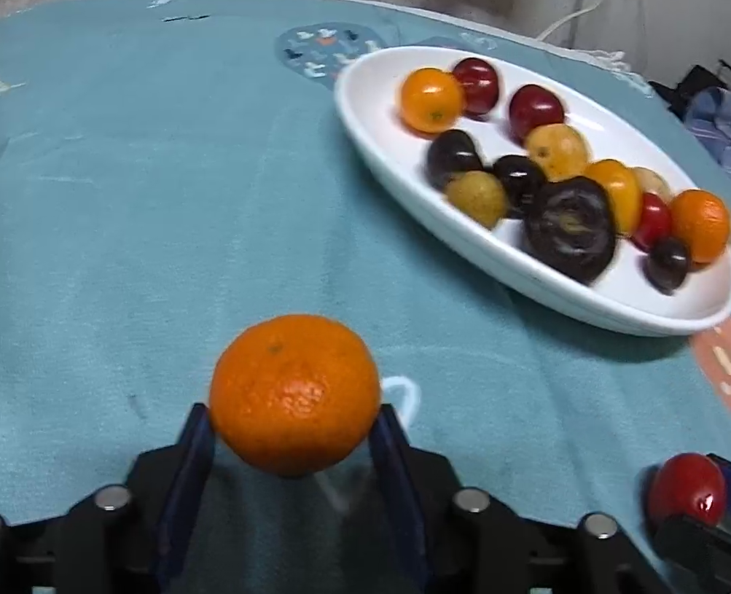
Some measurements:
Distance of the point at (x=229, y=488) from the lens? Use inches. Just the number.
4.3
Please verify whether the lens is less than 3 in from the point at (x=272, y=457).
No.
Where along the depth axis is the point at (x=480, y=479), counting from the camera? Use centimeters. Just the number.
12.5
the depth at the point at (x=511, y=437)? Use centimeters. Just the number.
13.6
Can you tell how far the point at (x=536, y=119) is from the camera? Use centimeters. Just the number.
24.8
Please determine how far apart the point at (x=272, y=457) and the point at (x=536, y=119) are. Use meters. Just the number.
0.247
